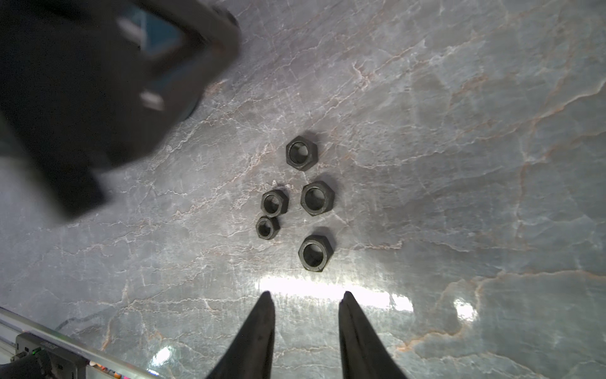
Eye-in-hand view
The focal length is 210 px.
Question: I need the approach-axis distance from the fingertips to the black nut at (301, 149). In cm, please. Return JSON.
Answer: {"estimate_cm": 10.8}

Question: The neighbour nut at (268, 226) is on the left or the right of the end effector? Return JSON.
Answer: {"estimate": "left"}

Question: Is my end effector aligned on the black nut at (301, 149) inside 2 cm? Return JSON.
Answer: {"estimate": false}

